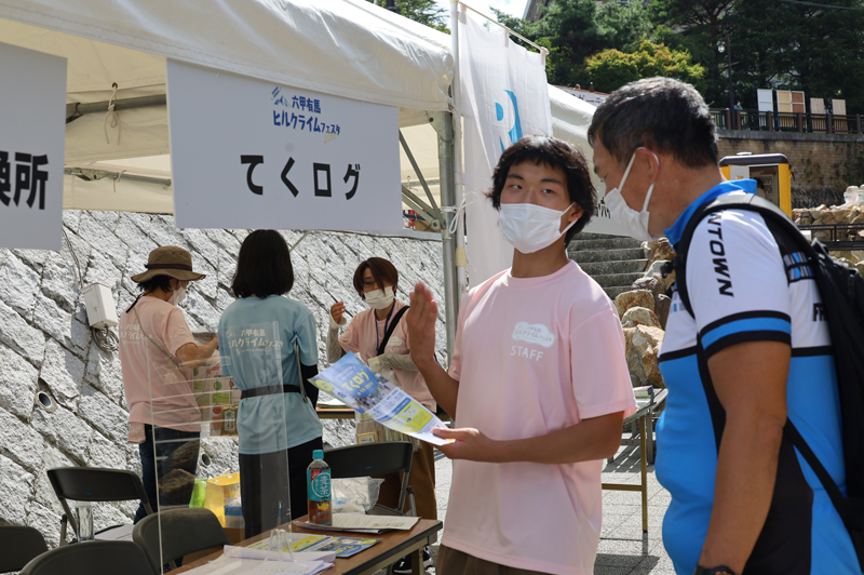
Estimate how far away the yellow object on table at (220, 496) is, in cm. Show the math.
Endpoints: (229, 474), (224, 527)
Physical size ≈ 18.9 cm
Size in pixels = √((229 − 224)² + (527 − 474)²) = 53 px
Focal length ≈ 720 px
Depth = focal length × physical size / size in pixels = 720 × 18.9 / 53 = 256.8 cm
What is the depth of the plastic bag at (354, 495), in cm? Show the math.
Endpoints: (331, 481), (383, 481)
Physical size ≈ 27.9 cm
Size in pixels = 383 − 331 = 52 px
Depth = focal length × physical size / size in pixels = 720 × 27.9 / 52 = 386.3 cm
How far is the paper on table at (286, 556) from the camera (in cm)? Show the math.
Endpoints: (223, 551), (335, 558)
Physical size ≈ 33.0 cm
Size in pixels = √((335 − 223)² + (558 − 551)²) = 112 px
Depth = focal length × physical size / size in pixels = 720 × 33.0 / 112 = 212.1 cm
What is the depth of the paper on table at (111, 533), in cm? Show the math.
Endpoints: (94, 533), (132, 534)
Physical size ≈ 18.0 cm
Size in pixels = √((132 − 94)² + (534 − 533)²) = 38 px
Depth = focal length × physical size / size in pixels = 720 × 18.0 / 38 = 341.1 cm
